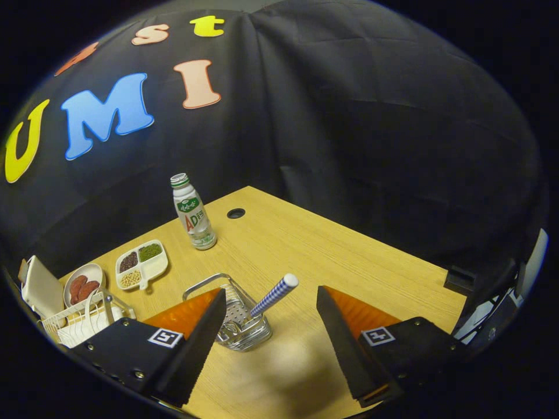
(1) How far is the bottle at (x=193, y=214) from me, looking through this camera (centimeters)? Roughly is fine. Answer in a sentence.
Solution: That's 35 cm.
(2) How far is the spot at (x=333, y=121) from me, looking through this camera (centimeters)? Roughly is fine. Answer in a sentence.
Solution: That's 66 cm.
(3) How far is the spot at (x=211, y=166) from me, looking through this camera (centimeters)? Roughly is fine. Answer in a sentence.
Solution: That's 73 cm.
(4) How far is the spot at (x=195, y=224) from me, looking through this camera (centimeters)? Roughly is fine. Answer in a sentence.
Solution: That's 36 cm.
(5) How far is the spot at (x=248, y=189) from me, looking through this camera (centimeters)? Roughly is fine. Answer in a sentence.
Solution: That's 70 cm.
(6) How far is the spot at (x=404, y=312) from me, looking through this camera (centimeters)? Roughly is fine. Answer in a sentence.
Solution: That's 19 cm.
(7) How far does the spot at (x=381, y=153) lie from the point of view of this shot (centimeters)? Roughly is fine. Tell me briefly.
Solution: Estimated at 60 cm.
